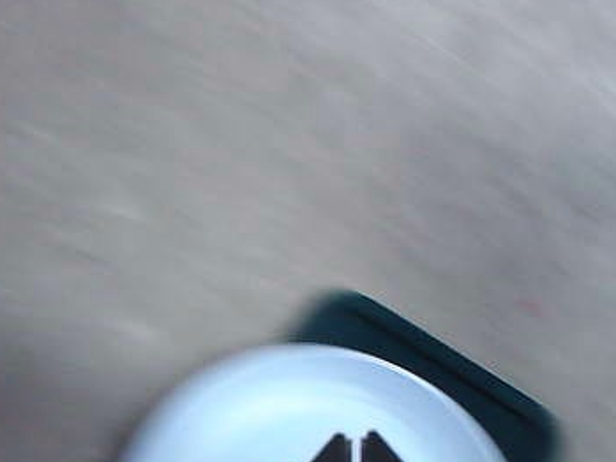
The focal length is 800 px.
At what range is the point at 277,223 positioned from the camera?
54.2cm

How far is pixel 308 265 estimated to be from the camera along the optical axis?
523mm

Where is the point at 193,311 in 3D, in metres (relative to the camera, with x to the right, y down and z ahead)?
(-0.071, 0.050, 0.499)

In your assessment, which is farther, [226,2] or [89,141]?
[226,2]

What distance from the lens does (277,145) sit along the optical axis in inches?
22.91

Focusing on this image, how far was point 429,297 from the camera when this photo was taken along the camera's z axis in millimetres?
513

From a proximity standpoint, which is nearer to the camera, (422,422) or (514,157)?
(422,422)

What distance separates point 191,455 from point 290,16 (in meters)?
0.380

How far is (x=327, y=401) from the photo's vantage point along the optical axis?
0.460 metres

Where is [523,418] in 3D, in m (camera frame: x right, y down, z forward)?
(0.127, 0.111, 0.462)

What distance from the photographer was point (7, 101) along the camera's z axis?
592 millimetres

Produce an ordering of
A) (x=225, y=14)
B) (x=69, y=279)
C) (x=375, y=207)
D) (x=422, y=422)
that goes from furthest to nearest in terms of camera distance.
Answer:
1. (x=225, y=14)
2. (x=375, y=207)
3. (x=69, y=279)
4. (x=422, y=422)

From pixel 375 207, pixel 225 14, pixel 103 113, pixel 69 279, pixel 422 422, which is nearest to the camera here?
pixel 422 422

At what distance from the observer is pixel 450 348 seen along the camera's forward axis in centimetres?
48.6

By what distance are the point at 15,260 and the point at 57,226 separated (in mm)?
34

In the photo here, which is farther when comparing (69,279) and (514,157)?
(514,157)

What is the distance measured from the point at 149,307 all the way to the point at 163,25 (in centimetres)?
25.9

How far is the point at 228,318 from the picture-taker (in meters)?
0.498

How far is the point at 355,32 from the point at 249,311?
0.274 m

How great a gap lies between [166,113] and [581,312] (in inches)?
12.74

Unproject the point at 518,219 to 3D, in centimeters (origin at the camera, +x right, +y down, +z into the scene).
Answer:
(14.7, -0.8, 55.3)

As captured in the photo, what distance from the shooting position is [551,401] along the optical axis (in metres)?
0.473
